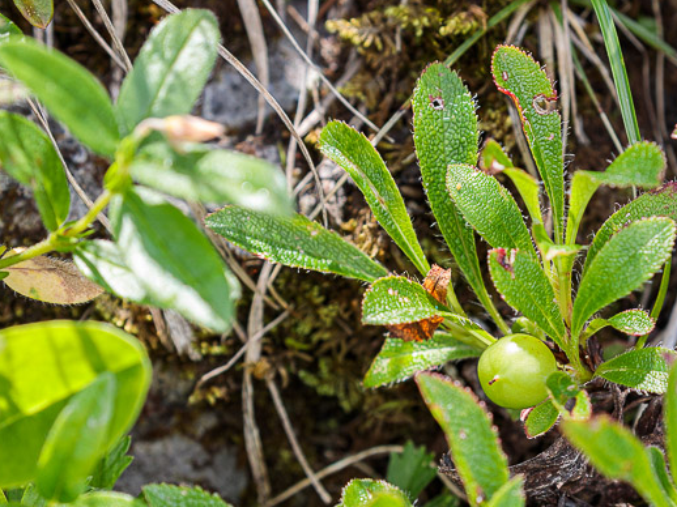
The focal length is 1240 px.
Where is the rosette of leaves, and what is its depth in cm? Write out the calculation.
Position in the image: (495, 237)
Opposite edges: (214, 213), (665, 260)
Size in the image = √((665 − 214)² + (260 − 213)²) = 453 px
True size ≈ 5.8 cm
Distance = focal length × true size / size in the image = 1240 × 5.8 / 453 = 15.9 cm
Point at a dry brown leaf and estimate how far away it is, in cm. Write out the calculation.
Position in the image: (51, 281)
Opposite edges: (7, 271), (103, 292)
Size in the image = √((103 − 7)² + (292 − 271)²) = 98 px
True size ≈ 1.3 cm
Distance = focal length × true size / size in the image = 1240 × 1.3 / 98 = 16.4 cm
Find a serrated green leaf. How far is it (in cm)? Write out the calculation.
Position in the image: (445, 150)
Opposite edges: (434, 63), (476, 289)
Size in the image = √((476 − 434)² + (289 − 63)²) = 230 px
True size ≈ 3.0 cm
Distance = focal length × true size / size in the image = 1240 × 3.0 / 230 = 16.2 cm
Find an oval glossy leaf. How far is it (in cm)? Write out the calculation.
Position in the image: (167, 67)
Opposite edges: (126, 132), (204, 12)
Size in the image = √((204 − 126)² + (132 − 12)²) = 143 px
True size ≈ 1.5 cm
Distance = focal length × true size / size in the image = 1240 × 1.5 / 143 = 13.0 cm
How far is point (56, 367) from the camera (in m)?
0.131
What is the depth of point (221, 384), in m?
0.200
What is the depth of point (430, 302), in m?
0.160
